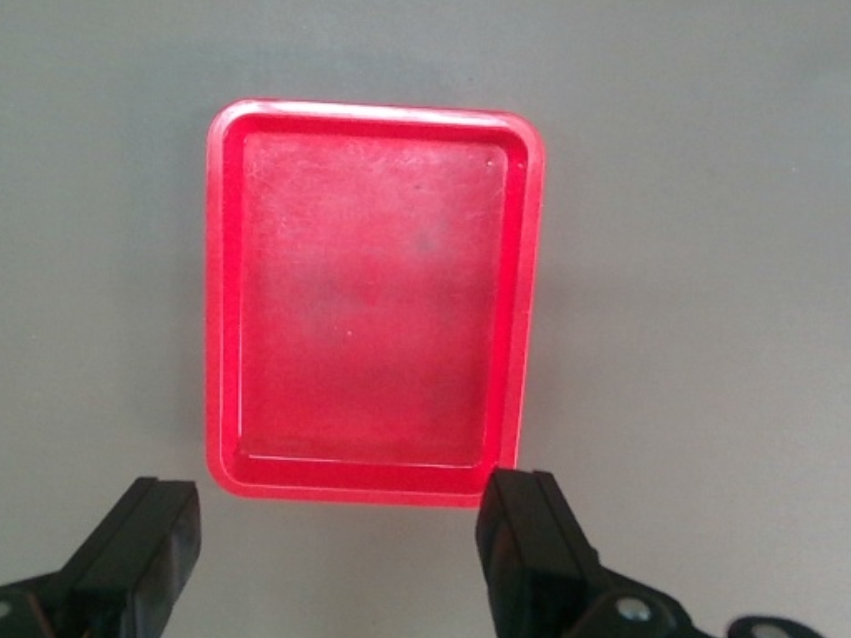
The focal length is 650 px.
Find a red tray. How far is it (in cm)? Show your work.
Position in the image: (372, 230)
Endpoints: (357, 500), (378, 107)
Span in the image = sqrt((378 - 357)^2 + (500 - 107)^2) = 394 px
Actual span ≈ 32.9 cm
Distance from the camera = focal length * actual span / span in the image = 650 * 32.9 / 394 = 54.3 cm
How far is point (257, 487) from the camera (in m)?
0.55
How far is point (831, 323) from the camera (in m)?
0.56
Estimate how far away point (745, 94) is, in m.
0.52
